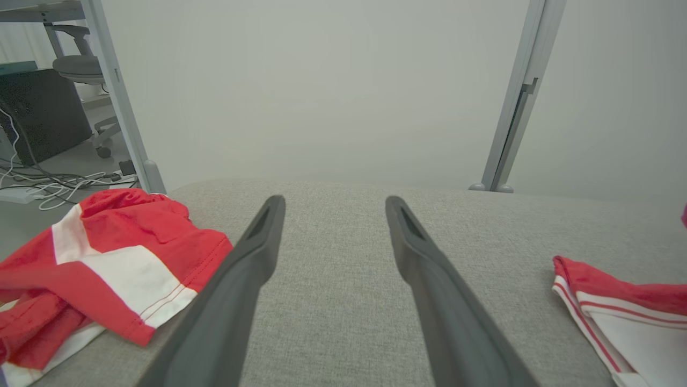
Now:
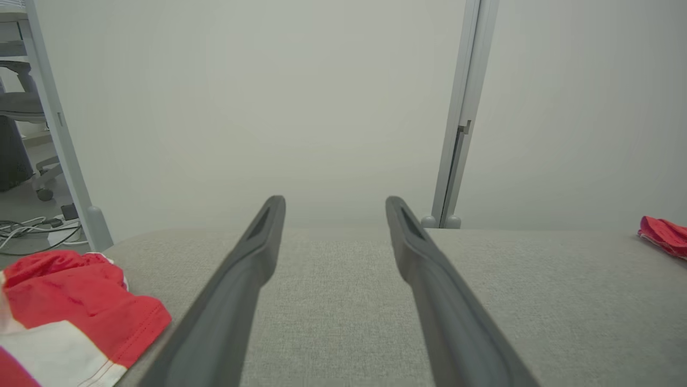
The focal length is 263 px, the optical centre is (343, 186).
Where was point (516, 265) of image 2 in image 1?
[589, 229]
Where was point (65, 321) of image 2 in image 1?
[140, 246]
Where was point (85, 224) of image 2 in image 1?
[141, 177]
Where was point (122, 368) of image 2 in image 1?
[193, 292]
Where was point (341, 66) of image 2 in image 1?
[395, 14]
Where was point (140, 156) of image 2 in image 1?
[191, 112]
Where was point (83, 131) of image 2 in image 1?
[139, 86]
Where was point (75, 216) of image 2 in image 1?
[132, 171]
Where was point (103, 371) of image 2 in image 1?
[176, 293]
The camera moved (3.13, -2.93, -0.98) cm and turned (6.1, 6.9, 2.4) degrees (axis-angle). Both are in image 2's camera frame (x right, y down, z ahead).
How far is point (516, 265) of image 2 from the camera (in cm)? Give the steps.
In image 1: (589, 229)
Lens distortion: too large to triangulate
Depth ≈ 33.6 cm
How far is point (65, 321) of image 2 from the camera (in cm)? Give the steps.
In image 1: (140, 246)
Lens distortion: too large to triangulate
Depth ≈ 20.3 cm
